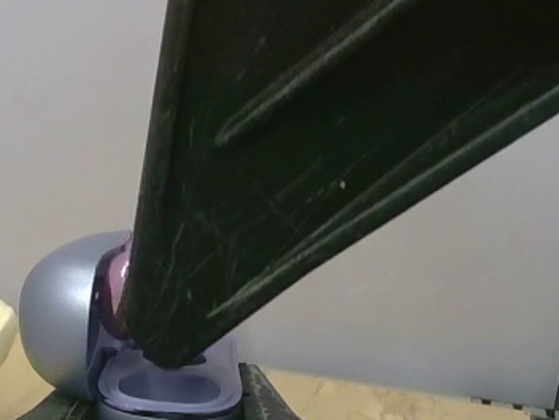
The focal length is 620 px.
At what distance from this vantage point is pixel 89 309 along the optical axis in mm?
101

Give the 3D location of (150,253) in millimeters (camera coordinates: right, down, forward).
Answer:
(-20, 7, 95)

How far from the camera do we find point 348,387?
641 mm

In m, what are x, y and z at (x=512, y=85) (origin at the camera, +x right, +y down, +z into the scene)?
(0.032, -0.017, 0.092)

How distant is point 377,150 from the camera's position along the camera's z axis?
0.094 metres

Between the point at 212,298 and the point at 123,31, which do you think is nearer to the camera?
the point at 212,298

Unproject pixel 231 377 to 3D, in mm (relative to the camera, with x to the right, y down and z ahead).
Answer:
(-9, 32, 114)

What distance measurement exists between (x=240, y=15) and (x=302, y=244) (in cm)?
3.4

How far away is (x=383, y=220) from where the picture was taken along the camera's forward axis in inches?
3.73

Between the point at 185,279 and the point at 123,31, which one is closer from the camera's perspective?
the point at 185,279

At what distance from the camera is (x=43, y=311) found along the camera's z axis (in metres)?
0.102

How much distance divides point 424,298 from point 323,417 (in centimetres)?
16.4

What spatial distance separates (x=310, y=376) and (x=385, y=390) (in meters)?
0.080

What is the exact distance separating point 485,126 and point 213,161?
3.8 centimetres

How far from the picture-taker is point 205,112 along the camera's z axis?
0.092 m

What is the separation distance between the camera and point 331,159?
0.094m

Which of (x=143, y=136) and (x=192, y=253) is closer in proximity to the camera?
(x=192, y=253)

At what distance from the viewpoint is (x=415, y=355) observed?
678 millimetres

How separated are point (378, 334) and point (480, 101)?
0.613m

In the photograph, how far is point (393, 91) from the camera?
93 millimetres

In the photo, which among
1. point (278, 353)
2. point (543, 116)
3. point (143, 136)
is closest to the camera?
point (543, 116)

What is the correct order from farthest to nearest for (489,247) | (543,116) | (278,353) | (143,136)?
(278,353)
(143,136)
(489,247)
(543,116)

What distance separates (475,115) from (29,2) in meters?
0.673
